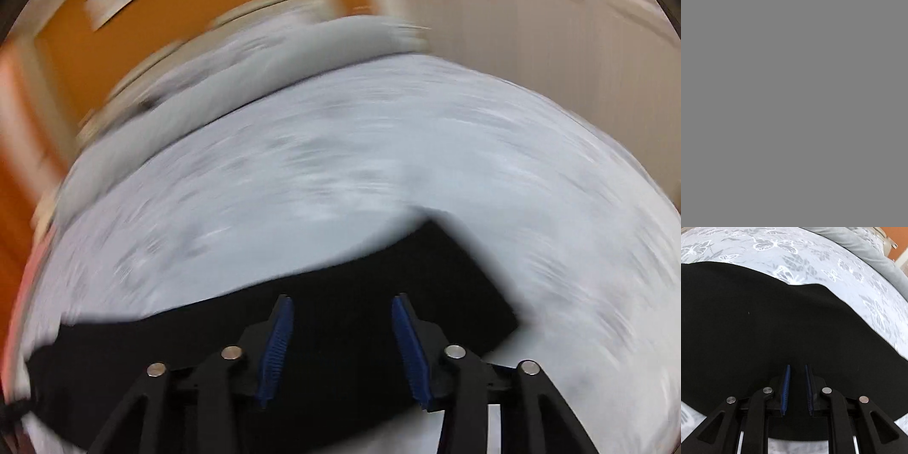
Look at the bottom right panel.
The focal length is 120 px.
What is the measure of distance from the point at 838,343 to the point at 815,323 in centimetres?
4.7

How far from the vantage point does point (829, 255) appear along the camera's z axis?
37.3 cm

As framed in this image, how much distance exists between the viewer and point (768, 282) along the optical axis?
0.583 ft

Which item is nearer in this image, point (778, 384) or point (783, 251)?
point (778, 384)

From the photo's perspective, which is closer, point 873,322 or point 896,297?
point 873,322

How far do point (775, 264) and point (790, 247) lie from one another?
0.144 m

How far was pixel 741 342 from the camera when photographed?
0.133 m

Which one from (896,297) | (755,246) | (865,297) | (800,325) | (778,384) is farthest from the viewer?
(896,297)

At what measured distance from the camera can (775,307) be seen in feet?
0.543

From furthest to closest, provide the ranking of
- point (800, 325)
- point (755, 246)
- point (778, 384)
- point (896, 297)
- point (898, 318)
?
point (896, 297) > point (898, 318) > point (755, 246) > point (800, 325) > point (778, 384)

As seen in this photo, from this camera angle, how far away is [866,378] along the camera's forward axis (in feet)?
0.566

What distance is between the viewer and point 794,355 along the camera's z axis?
149 mm

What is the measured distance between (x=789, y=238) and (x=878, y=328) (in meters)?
0.444

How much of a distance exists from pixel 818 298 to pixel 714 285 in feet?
0.587

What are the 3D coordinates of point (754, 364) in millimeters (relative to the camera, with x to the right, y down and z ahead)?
(-44, 27, 129)

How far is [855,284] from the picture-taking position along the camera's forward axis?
327mm

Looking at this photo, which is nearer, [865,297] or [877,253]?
[865,297]

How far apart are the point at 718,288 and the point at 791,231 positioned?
0.542m

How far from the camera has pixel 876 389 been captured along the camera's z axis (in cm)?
17.1

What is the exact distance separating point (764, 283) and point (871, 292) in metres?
0.387

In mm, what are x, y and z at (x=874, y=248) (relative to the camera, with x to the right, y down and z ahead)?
(579, -660, 540)

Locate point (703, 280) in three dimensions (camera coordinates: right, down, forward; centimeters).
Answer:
(-15.6, -10.0, 14.4)

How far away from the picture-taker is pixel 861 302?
0.285 meters
